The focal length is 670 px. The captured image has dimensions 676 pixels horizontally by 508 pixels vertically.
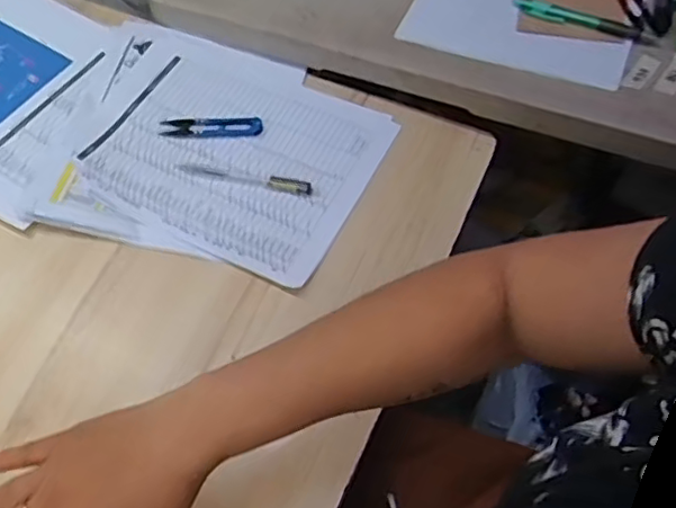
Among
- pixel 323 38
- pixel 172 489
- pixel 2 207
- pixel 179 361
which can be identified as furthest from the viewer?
pixel 323 38

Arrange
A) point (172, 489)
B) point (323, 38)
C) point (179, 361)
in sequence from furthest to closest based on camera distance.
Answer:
point (323, 38), point (179, 361), point (172, 489)

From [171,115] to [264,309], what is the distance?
24.0 centimetres

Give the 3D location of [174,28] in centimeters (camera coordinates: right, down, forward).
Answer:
(-18.2, -25.2, 74.5)

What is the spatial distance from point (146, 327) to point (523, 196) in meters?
0.593

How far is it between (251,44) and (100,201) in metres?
0.238

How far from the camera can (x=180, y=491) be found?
0.388 meters

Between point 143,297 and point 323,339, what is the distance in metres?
0.231

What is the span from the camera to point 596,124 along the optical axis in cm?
61.1

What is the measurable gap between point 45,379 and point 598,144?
0.521m

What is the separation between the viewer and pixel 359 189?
63.9 centimetres

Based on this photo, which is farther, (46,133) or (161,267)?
(46,133)

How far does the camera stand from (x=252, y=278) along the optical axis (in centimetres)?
58.5

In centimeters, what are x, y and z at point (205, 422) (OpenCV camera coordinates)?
(-7.7, 9.8, 39.0)

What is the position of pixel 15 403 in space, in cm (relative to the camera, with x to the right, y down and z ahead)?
(-25.3, 11.7, 52.2)

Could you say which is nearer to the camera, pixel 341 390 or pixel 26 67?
pixel 341 390

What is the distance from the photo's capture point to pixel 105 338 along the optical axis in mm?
556

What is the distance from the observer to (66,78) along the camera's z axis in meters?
0.709

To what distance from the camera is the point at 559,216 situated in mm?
967

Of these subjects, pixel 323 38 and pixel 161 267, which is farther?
pixel 323 38

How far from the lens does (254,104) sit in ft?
2.255

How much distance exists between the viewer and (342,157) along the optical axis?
655 millimetres

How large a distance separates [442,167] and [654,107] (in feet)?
0.633
